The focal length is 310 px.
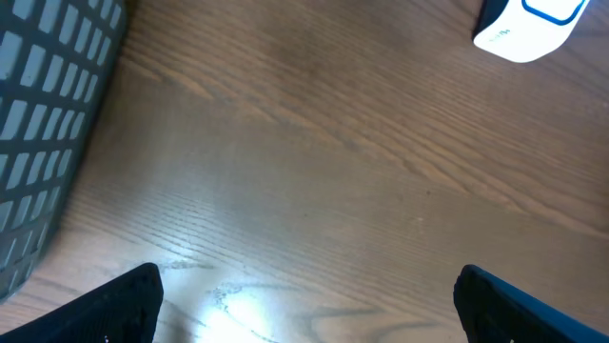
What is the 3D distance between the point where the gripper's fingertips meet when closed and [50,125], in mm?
255

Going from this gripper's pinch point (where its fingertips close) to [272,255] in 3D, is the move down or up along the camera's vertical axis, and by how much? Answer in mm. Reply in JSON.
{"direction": "down", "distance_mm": 68}

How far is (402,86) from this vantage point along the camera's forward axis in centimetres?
39.0

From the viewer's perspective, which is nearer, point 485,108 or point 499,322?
point 499,322

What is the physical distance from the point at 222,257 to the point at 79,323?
311 millimetres

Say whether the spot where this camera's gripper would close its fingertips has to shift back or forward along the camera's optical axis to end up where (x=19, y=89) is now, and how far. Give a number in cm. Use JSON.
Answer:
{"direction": "forward", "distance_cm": 9.3}

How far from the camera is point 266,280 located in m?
0.376

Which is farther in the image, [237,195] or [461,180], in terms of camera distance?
[461,180]

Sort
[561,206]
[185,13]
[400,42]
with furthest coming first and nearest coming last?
[561,206]
[400,42]
[185,13]

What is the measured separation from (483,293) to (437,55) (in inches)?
15.08

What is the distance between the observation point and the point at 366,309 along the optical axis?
0.402m

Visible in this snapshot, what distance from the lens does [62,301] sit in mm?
335

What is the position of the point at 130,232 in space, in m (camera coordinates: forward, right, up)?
(0.343, -0.196, -0.067)

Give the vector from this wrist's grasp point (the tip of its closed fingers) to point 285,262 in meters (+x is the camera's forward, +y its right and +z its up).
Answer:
(0.283, -0.024, -0.077)

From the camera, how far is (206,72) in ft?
1.136

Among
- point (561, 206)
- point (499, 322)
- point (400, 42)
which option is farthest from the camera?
point (561, 206)

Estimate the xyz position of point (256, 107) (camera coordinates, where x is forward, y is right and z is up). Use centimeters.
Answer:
(35.9, -5.8, 7.5)

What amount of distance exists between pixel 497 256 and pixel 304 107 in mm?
341

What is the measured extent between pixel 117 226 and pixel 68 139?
108 mm

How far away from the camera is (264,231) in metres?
0.371

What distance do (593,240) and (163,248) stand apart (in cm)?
60.6

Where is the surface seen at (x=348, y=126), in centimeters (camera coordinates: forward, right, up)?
(38.0, 5.2, 5.6)

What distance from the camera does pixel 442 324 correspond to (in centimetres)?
42.4

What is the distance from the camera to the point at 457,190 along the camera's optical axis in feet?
1.358

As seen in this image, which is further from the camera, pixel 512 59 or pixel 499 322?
pixel 512 59

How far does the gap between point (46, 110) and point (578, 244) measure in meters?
0.659

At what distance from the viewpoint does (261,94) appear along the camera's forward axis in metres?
0.359
